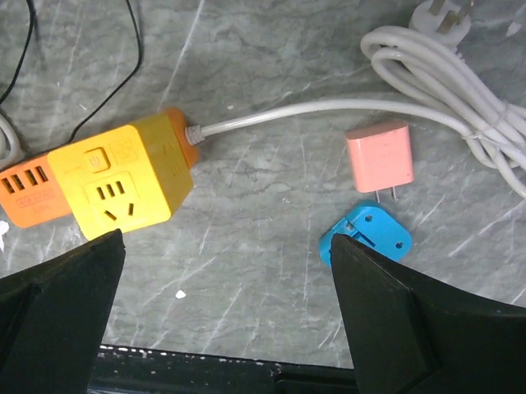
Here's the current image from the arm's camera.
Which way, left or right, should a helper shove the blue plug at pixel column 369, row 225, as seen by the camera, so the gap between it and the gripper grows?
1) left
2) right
2
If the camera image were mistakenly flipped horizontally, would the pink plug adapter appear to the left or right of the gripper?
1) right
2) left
2
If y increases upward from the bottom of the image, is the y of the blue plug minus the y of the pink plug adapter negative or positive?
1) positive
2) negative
2
